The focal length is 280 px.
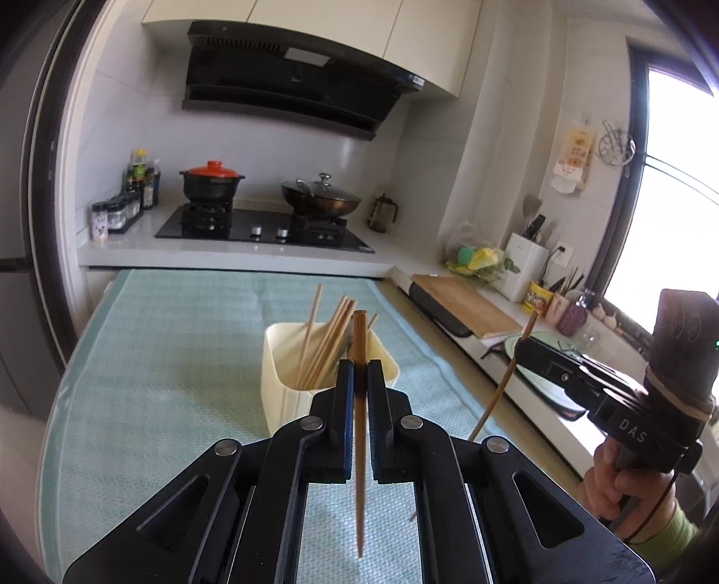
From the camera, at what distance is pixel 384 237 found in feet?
4.124

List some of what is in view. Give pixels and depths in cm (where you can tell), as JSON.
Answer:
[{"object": "wooden cutting board", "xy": [463, 305], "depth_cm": 72.5}, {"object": "cream plastic utensil holder", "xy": [287, 359], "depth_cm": 37.4}, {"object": "brown chopstick", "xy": [360, 471]}, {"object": "orange lid", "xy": [214, 170], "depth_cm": 78.1}, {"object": "black hob", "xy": [264, 229]}, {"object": "lidded wok", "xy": [321, 198], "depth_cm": 89.2}]

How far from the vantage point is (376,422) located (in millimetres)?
78

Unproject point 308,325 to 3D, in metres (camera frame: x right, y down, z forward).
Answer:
(-0.069, 0.040, 0.388)

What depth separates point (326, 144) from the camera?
1163 millimetres

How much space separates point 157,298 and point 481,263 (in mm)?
1014

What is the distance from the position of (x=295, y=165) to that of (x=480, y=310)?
100.4 centimetres

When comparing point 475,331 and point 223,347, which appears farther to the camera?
point 475,331

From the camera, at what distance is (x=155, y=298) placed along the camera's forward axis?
511mm

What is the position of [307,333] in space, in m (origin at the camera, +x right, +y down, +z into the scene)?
(-0.070, 0.050, 0.385)

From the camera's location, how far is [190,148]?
2.992ft

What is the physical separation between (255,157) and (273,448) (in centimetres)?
127.7

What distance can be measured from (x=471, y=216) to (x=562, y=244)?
412 millimetres

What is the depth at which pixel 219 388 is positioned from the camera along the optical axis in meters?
0.383

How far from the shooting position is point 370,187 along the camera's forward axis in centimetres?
136.1

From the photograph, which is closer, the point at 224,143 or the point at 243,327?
the point at 243,327

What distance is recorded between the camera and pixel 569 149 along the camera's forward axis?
74.0cm
